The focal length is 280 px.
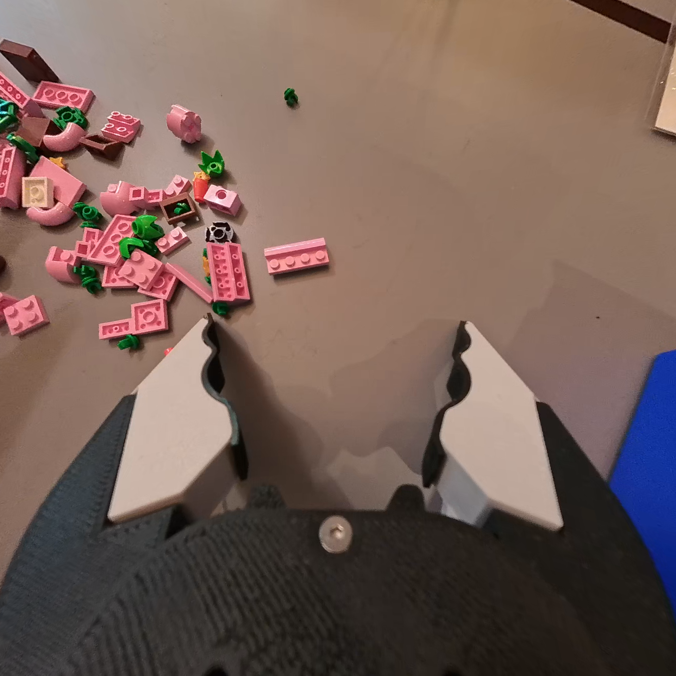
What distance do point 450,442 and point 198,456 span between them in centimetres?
6.1

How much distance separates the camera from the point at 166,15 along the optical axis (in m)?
0.193

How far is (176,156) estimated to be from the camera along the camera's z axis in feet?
0.555

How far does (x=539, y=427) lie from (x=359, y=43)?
0.827 ft

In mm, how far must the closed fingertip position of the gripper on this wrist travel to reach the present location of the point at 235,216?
80

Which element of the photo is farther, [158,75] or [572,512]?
[158,75]

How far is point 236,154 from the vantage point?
0.170m

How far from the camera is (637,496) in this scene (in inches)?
4.54

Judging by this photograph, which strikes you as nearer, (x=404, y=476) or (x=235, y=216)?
(x=404, y=476)

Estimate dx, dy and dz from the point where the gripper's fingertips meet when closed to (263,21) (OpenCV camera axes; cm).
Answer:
(-5.1, -20.1, 4.0)

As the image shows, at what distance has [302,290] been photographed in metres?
0.152

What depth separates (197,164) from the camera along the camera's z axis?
0.551 ft

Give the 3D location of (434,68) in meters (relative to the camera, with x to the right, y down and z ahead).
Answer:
(0.063, -0.176, 0.185)

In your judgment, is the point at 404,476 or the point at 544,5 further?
the point at 544,5

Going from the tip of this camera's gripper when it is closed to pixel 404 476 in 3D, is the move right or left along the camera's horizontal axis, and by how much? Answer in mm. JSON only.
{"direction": "right", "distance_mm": 31}

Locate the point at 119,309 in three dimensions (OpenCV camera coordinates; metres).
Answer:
(-0.114, -0.015, 0.148)

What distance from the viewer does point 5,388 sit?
13.9 cm

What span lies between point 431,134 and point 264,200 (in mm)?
110

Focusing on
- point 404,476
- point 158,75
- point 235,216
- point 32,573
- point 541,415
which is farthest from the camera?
point 158,75

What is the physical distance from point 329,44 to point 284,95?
0.188 ft

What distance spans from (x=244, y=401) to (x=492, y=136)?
213 millimetres

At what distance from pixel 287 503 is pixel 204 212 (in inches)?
6.26

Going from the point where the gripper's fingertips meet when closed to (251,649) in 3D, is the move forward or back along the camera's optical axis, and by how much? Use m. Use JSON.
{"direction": "back", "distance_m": 0.114}

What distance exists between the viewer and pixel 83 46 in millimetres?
186

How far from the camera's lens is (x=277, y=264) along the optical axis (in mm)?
146

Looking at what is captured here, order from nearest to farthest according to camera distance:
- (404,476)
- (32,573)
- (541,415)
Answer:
(32,573)
(541,415)
(404,476)

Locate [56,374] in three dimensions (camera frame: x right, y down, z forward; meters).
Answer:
(-0.139, 0.018, 0.140)
